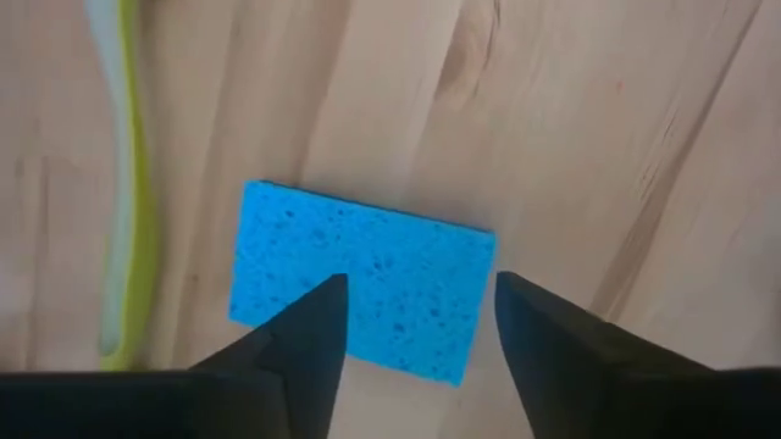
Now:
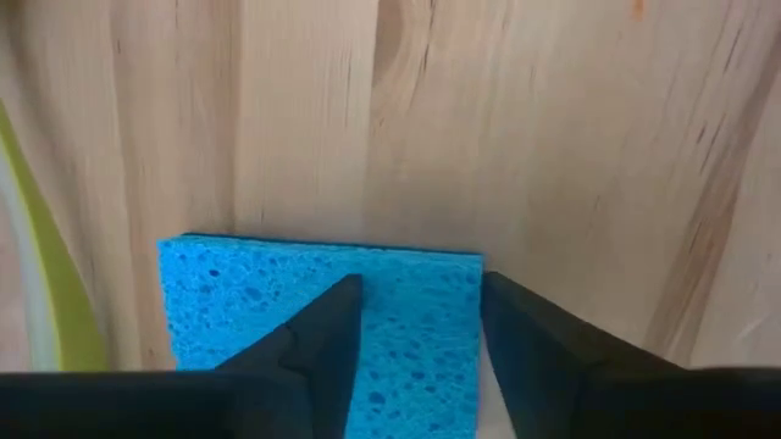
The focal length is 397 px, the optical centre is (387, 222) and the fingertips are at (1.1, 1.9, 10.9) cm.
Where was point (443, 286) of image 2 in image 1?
[466, 250]
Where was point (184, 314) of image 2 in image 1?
[254, 243]
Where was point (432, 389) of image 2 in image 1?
[443, 325]
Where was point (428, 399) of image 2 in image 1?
[438, 332]
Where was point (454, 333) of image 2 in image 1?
[468, 284]
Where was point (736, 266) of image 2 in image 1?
[654, 265]
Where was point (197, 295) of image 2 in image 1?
[270, 229]
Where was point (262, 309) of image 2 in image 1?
[324, 247]
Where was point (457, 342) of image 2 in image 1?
[468, 291]
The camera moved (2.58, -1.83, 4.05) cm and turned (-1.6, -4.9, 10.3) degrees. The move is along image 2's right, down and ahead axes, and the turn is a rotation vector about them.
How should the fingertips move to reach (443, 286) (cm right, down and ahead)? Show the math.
Match in image 1: (466, 250)
Lens distortion: small
Corrected for the turn = (466, 250) rotated by (1.6, 4.9, -10.3) degrees = (505, 221)
Parallax in y = 221 - 286 = -65 px
Pixels from centre = 221 - 222 = -1 px
Depth = (focal length * move down - pixels from centre * move ahead) / parallax = (397 * (-1.83) - (-1) * 4.05) / (-65) = (-726.51 - (-4.05)) / (-65) = -722.46 / (-65) = 11.1 cm
Right of the camera = (x - centre x) * depth / focal length = (443 - 387) * 11.1 / 397 = 1.6 cm
Down from the camera = (y - centre y) * depth / focal length = (286 - 222) * 11.1 / 397 = 1.8 cm
From the fingertips = (right, down, depth) - fingertips = (1.6, 1.8, 11.1) - (1.1, 1.9, 10.9) = (0.5, -0.1, 0.2) cm
If I closed now, would that point be between the fingertips? yes
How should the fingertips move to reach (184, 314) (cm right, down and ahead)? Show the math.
Match in image 1: (254, 243)
Lens distortion: small
Corrected for the turn = (254, 243) rotated by (1.6, 4.9, -10.3) degrees = (296, 251)
Parallax in x = 296 - 184 = 112 px
Pixels from centre = 296 - 387 = -91 px
Depth = (focal length * move right - pixels from centre * move ahead) / parallax = (397 * 2.58 - (-91) * 4.05) / 112 = (1024.26 - (-368.55)) / 112 = 1392.81 / 112 = 12.4 cm
Right of the camera = (x - centre x) * depth / focal length = (184 - 387) * 12.4 / 397 = -6.3 cm
Down from the camera = (y - centre y) * depth / focal length = (314 - 222) * 12.4 / 397 = 2.9 cm
From the fingertips = (right, down, depth) - fingertips = (-6.3, 2.9, 12.4) - (1.1, 1.9, 10.9) = (-7.4, 1.0, 1.5) cm
If I closed now, would that point be between the fingertips? no
